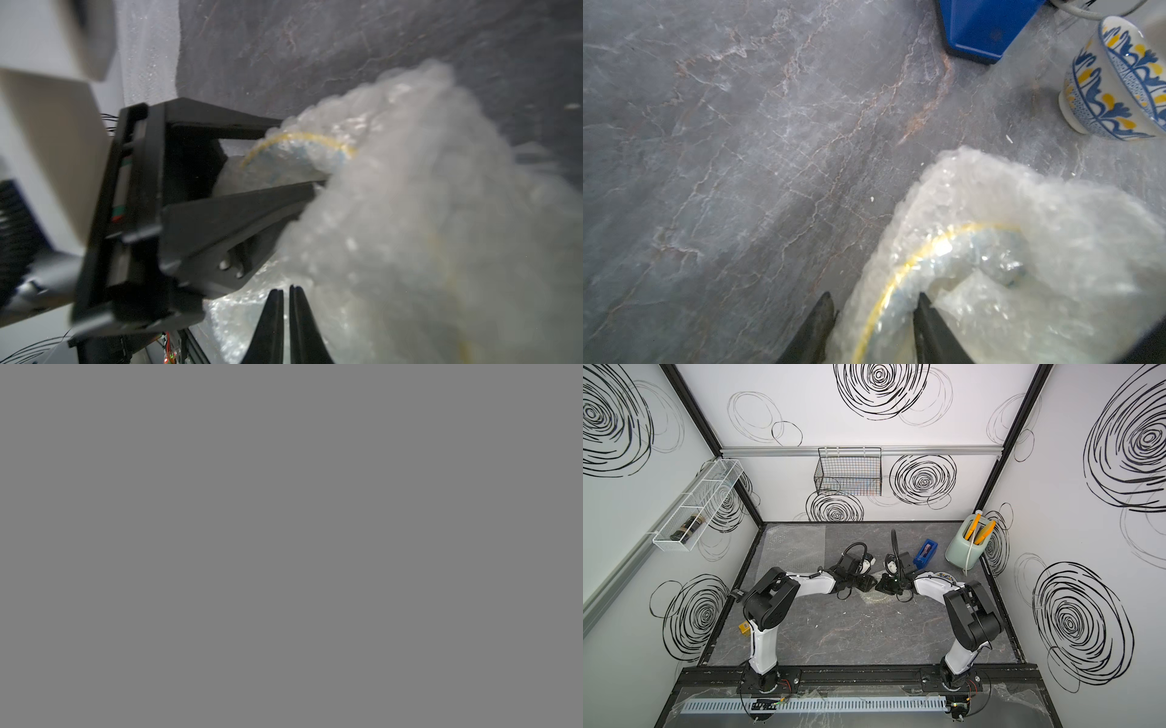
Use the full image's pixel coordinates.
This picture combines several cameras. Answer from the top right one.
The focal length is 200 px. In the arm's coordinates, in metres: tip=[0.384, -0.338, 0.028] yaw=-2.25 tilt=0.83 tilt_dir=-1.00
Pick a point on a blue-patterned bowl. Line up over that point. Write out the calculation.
Blue-patterned bowl: at (1112, 85)
Where the gripper would land: (872, 298)
Offset right in the picture ≈ 0.192 m
Offset up in the picture ≈ 0.138 m
Picture right, in the arm's axes = (cos(yaw), sin(yaw)) = (cos(-2.25), sin(-2.25)) = (-0.628, -0.778)
Picture up, in the arm's axes = (-sin(yaw), cos(yaw)) = (0.778, -0.628)
Move = offset right × picture right + offset up × picture up = 0.192 × (-0.628, -0.778) + 0.138 × (0.778, -0.628) = (-0.013, -0.236) m
Target = tip + move = (0.384, -0.338) + (-0.013, -0.236) = (0.371, -0.574) m
Length of the move = √((-0.013)² + (-0.236)²) = 0.236 m
Lined up to begin with (within 0.02 m)? 0.236 ≥ 0.02, so no
